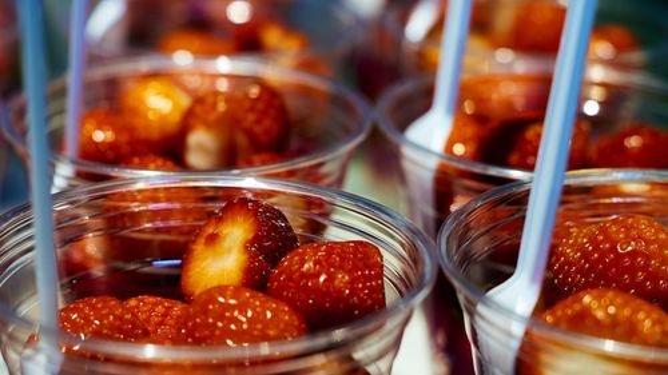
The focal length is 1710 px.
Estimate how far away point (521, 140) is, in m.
0.478
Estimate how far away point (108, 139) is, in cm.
48.6
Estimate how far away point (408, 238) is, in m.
0.397
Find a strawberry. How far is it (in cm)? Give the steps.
Location: (241, 318)
Edge pixels: (190, 315), (303, 322)
Apparent size = sqrt((303 - 190)^2 + (322 - 315)^2) = 113 px
Real size ≈ 2.4 cm
Distance from the camera = focal length * real size / apparent size = 1710 * 2.4 / 113 = 36.3 cm
